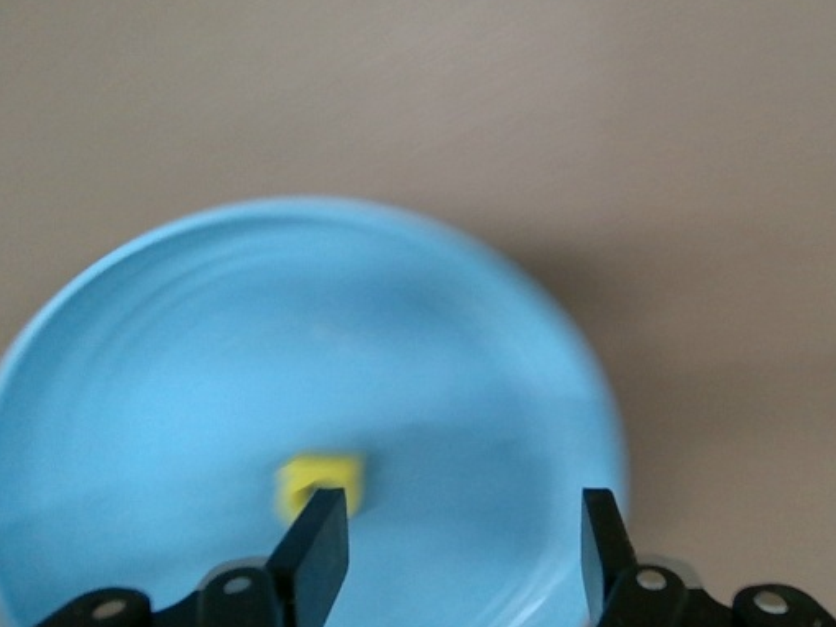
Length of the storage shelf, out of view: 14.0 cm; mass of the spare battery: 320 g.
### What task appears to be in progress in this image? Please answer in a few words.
Picking or placing a small object

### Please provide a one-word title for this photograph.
Gripper

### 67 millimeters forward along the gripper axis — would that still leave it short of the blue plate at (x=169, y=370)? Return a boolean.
False

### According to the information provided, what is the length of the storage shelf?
The length of the storage shelf is 14.0 cm.

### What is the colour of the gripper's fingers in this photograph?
The gripper's fingers are black.

